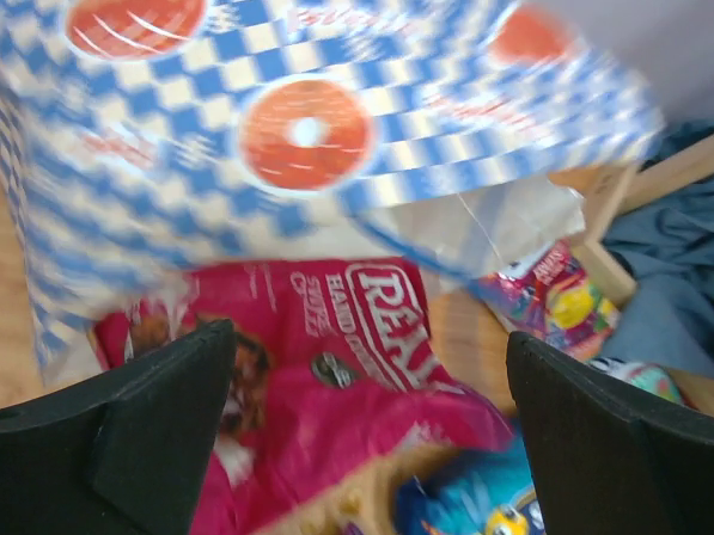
Question: i need the depth for the spot at 69,511
Round it.
Answer: The spot at 69,511 sits about 7 centimetres away.

Question: From the camera, how far is the magenta packet located at 341,370? Round it.
Answer: Somewhere near 26 centimetres.

